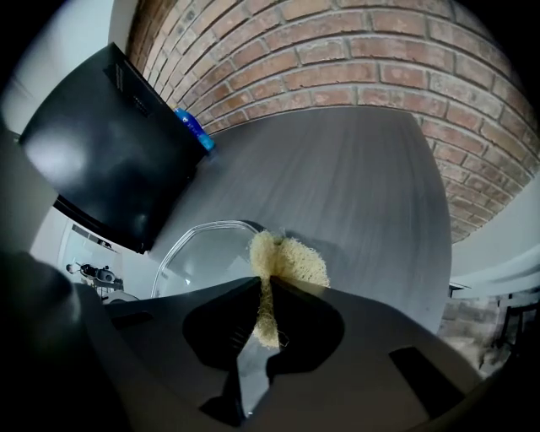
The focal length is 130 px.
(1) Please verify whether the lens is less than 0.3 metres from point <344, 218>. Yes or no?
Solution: yes
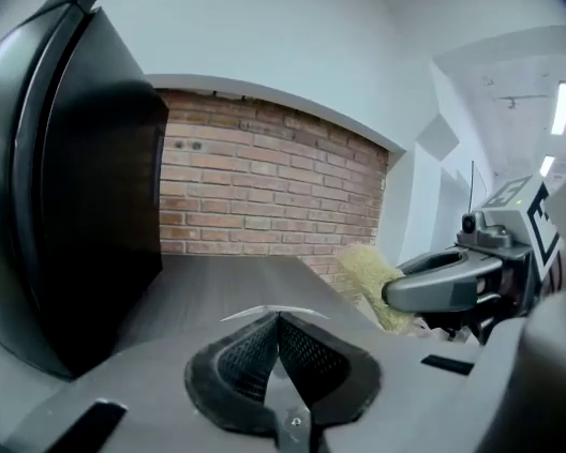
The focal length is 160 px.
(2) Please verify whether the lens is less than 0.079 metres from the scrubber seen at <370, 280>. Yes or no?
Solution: no
